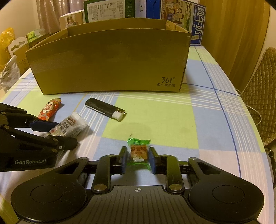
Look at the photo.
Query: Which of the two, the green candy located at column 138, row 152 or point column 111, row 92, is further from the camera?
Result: point column 111, row 92
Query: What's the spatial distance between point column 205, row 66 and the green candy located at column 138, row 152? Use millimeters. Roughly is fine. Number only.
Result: 382
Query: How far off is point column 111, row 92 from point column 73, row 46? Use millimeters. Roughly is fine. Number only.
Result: 125
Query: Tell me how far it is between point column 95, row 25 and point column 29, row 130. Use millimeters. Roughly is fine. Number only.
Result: 351
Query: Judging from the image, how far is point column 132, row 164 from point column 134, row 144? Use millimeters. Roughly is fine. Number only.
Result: 25
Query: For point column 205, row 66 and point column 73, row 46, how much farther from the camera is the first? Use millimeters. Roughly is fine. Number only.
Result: 184
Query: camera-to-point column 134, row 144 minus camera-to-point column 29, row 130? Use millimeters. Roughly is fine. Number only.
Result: -44
